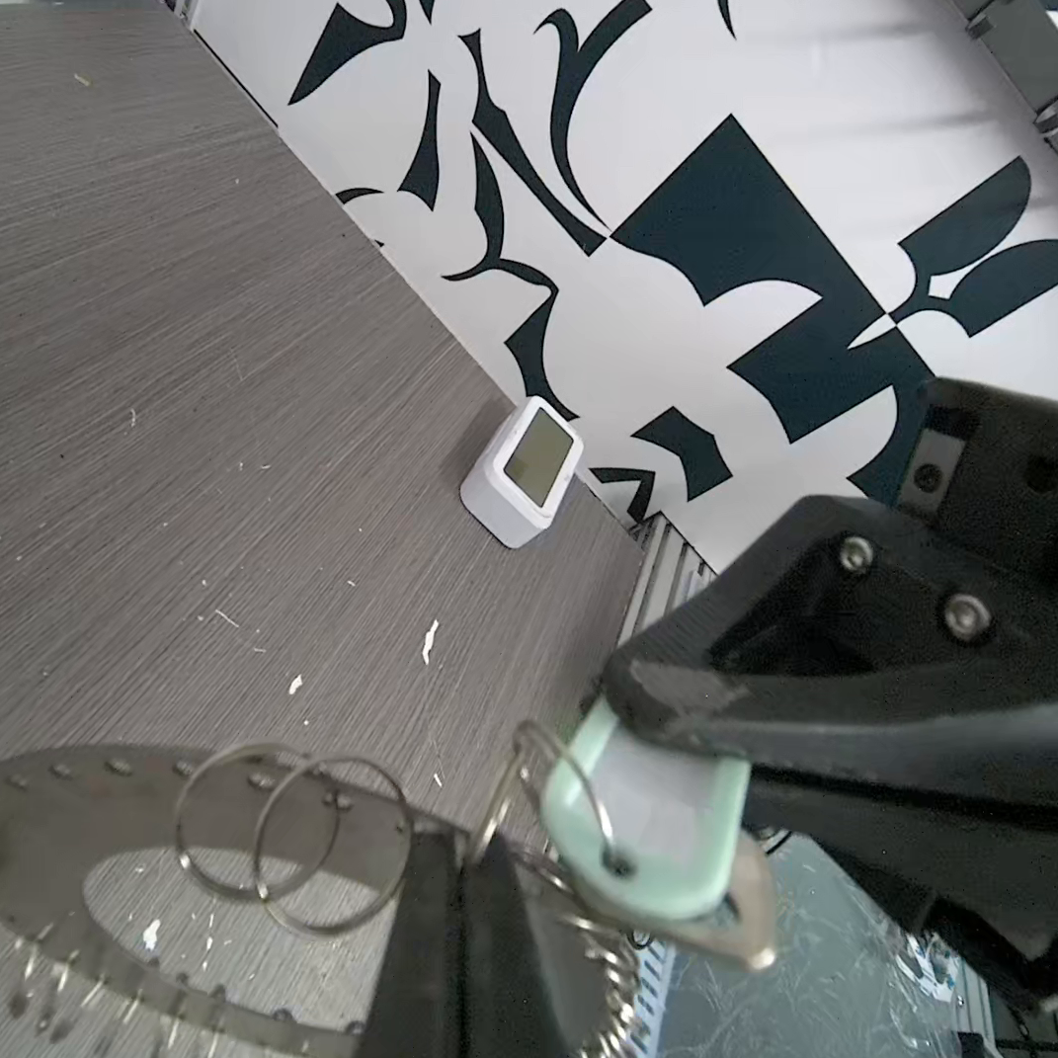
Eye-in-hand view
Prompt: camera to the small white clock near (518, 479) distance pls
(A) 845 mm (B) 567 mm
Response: B

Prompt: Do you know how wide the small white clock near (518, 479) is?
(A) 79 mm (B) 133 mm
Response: A

